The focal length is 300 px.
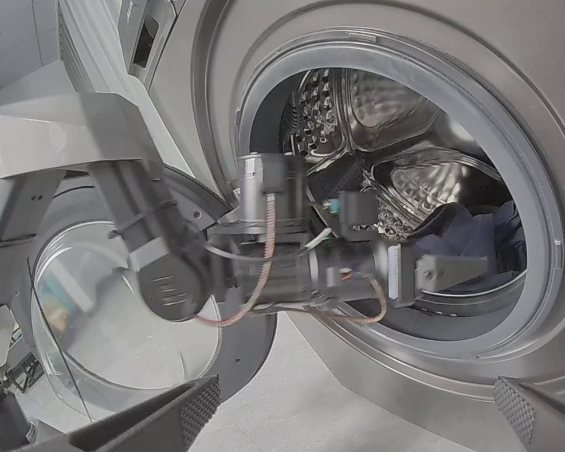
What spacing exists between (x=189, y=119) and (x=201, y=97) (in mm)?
53

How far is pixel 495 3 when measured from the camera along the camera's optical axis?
0.09m

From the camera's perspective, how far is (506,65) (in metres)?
0.10

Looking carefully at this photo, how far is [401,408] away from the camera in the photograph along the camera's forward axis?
460 millimetres

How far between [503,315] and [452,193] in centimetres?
31.9

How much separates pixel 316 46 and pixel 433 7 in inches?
3.10

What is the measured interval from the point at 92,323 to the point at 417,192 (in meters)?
0.61

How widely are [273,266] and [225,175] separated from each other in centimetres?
20.1

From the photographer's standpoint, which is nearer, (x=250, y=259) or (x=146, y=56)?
(x=250, y=259)

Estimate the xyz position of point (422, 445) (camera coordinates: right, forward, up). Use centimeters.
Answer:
(23.8, 42.9, -41.3)

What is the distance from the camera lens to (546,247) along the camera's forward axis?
0.407ft

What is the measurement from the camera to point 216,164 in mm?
394

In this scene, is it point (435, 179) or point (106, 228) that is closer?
point (106, 228)

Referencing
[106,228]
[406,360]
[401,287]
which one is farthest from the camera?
[106,228]

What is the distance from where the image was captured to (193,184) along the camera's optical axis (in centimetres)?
39.2

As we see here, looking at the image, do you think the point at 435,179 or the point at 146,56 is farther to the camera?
the point at 435,179

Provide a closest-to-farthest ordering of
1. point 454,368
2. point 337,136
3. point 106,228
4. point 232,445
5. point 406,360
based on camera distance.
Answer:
1. point 454,368
2. point 406,360
3. point 106,228
4. point 337,136
5. point 232,445

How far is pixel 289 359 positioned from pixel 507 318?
760mm

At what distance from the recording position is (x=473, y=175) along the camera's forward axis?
0.42 metres

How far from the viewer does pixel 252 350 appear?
0.45 metres

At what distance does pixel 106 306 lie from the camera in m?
0.42

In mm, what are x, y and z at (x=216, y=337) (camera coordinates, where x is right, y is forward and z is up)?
(-103, 442, -166)

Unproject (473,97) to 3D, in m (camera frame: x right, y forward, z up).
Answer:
(0.090, 0.118, 0.064)
